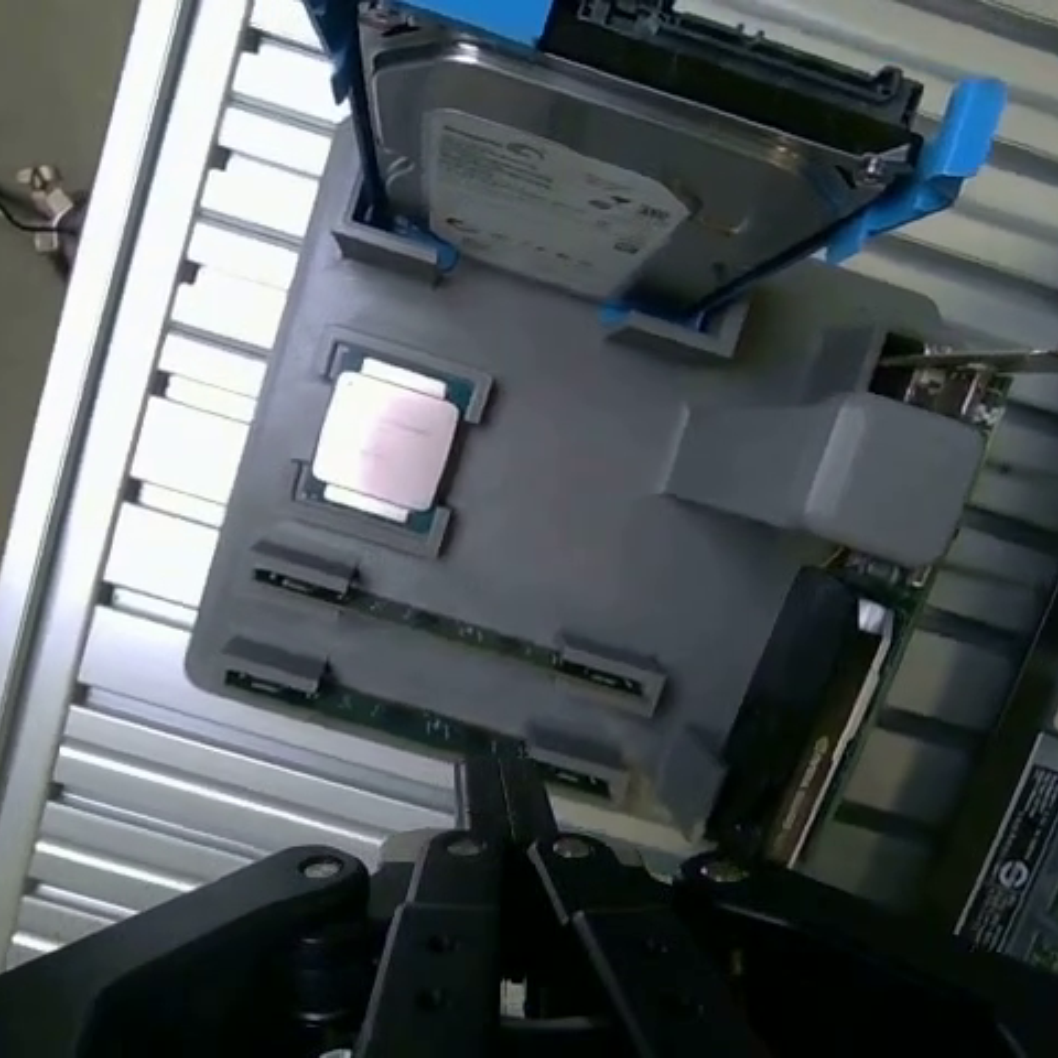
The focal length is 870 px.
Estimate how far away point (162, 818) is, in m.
0.331
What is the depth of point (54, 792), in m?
0.331
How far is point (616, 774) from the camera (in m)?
0.294
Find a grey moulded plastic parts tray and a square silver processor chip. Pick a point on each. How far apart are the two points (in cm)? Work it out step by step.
Grey moulded plastic parts tray: pixel (578, 605), depth ≈ 30.8 cm
Square silver processor chip: pixel (389, 428), depth ≈ 28.6 cm
Offset in the image plane ≈ 8.9 cm
Depth offset = 30.8 − 28.6 = 2.2 cm
Total distance = √(offset in the image plane² + depth offset²) = √(8.9² + 2.2²) = 9.2 cm
